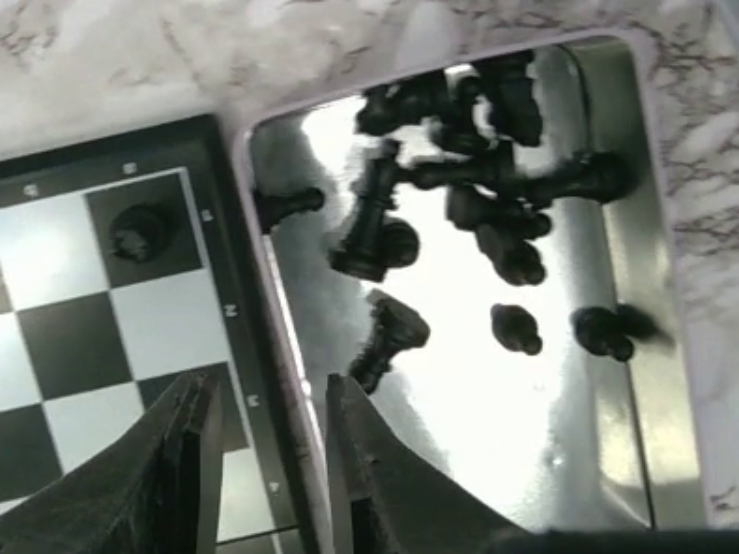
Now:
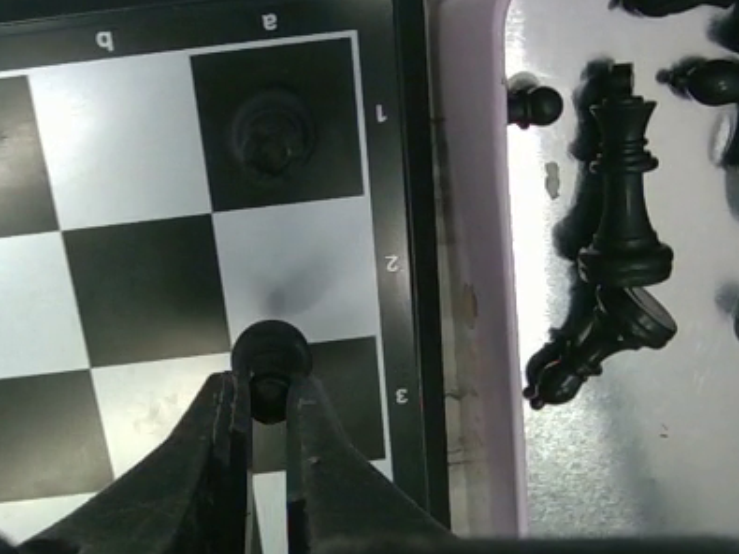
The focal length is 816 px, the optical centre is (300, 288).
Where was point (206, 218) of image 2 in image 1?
[106, 293]
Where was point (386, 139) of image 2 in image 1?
[214, 231]
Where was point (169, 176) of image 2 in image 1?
[78, 270]
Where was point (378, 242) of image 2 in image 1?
[220, 297]
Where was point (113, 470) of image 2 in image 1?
[62, 473]
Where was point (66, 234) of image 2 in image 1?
[18, 313]
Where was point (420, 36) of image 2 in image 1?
[224, 166]
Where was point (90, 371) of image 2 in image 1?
[42, 404]
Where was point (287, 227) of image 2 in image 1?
[158, 294]
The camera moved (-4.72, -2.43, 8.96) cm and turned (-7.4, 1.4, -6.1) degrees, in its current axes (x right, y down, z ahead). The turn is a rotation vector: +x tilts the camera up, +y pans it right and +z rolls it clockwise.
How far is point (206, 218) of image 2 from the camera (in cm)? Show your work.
In image 1: (106, 293)
Lens distortion: small
With the camera's turn undone = (106, 293) rotated by (7.4, -1.4, 6.1) degrees = (89, 165)
Disparity in x = 89 - 206 = -117 px
Pixels from centre = 89 - 300 = -211 px
Depth = (focal length * move right - pixels from centre * move ahead) / disparity = (816 * (-4.72) - (-211) * 8.96) / (-117) = (-3851.52 - (-1890.56)) / (-117) = -1960.96 / (-117) = 16.8 cm
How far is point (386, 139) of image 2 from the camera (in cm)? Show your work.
In image 1: (214, 231)
Lens distortion: small
With the camera's turn undone = (214, 231) rotated by (7.4, -1.4, 6.1) degrees = (204, 113)
Disparity in x = 204 - 386 = -182 px
Pixels from centre = 204 - 300 = -96 px
Depth = (focal length * move right - pixels from centre * move ahead) / disparity = (816 * (-4.72) - (-96) * 8.96) / (-182) = (-3851.52 - (-860.16)) / (-182) = -2991.36 / (-182) = 16.4 cm
